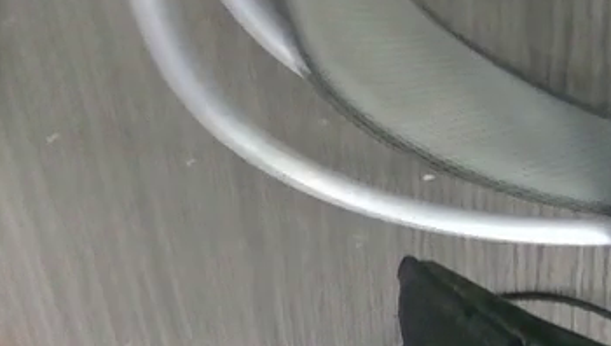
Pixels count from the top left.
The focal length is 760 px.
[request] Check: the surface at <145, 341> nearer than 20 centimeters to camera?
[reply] No.
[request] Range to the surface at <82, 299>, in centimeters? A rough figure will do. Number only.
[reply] 30
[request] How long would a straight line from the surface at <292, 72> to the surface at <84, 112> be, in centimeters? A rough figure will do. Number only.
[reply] 8
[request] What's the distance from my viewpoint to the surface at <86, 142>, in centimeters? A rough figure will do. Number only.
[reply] 26
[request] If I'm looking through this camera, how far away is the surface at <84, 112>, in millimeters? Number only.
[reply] 256
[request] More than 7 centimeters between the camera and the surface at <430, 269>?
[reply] Yes.
